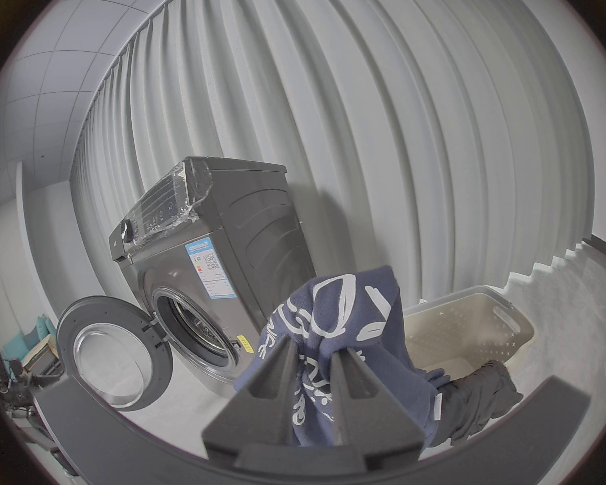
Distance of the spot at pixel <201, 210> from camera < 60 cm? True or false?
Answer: True
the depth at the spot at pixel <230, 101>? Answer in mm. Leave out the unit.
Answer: 650
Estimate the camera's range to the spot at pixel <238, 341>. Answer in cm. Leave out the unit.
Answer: 34.2
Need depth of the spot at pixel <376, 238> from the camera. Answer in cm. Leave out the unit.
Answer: 78.0
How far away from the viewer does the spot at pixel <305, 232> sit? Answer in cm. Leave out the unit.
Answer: 75.3
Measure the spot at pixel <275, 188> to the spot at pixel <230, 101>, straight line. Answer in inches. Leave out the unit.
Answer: 23.7
